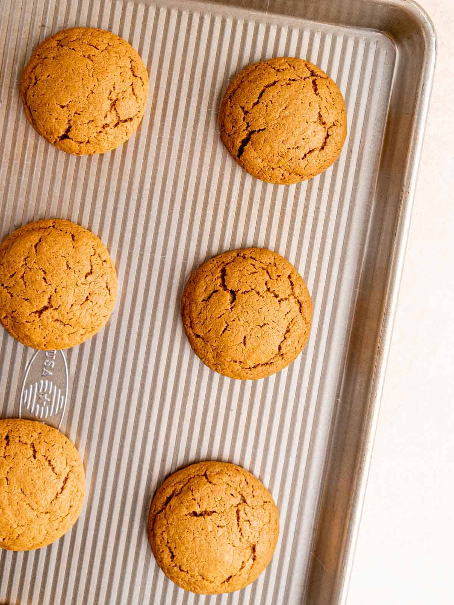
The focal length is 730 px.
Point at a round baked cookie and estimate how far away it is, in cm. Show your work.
Location: (213, 528)
Edges: (212, 461), (214, 593)
Apparent span = √((214 - 212)² + (593 - 461)²) = 132 px
True span ≈ 7.1 cm
Depth = focal length × true span / apparent span = 730 × 7.1 / 132 = 39.3 cm
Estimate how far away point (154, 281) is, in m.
0.412
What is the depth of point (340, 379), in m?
0.419
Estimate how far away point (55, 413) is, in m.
0.410
